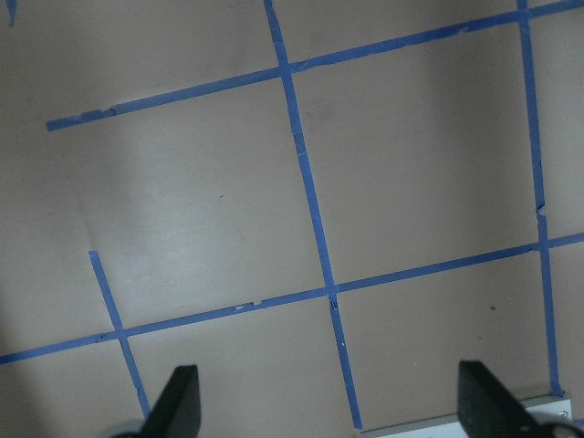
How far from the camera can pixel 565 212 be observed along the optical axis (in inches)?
17.96

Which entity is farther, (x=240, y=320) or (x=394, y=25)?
(x=240, y=320)

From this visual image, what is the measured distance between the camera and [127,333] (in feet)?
1.599

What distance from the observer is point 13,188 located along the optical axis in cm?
44.8

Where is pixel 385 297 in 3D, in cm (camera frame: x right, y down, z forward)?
(10.3, 8.8, 47.9)

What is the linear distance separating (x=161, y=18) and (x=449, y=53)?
0.926 ft

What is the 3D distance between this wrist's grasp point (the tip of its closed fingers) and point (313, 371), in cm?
36.3

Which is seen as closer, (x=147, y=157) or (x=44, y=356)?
(x=147, y=157)

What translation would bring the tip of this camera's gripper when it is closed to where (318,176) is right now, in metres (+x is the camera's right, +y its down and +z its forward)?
(0.015, -0.102, 0.286)

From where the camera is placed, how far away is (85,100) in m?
0.427

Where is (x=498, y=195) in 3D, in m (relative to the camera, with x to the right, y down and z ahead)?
(0.218, -0.025, 0.452)

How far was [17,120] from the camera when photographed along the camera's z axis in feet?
1.417

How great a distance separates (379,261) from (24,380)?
441 millimetres

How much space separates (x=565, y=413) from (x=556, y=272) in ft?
0.594

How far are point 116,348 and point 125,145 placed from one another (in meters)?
0.234

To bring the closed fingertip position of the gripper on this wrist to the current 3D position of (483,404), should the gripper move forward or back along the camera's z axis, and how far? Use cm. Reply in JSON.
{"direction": "back", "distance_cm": 3.6}

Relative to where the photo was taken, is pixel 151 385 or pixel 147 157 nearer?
pixel 147 157

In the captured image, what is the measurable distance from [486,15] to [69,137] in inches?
17.05

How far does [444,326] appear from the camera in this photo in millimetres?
487

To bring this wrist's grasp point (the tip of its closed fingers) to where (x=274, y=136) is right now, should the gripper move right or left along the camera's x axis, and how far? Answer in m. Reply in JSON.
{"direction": "left", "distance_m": 0.032}

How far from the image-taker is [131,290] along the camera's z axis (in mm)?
476

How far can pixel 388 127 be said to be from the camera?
43.4cm

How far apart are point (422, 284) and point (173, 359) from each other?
0.982ft

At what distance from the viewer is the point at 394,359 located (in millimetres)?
497

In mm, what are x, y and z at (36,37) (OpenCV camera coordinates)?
(-253, -178, 413)
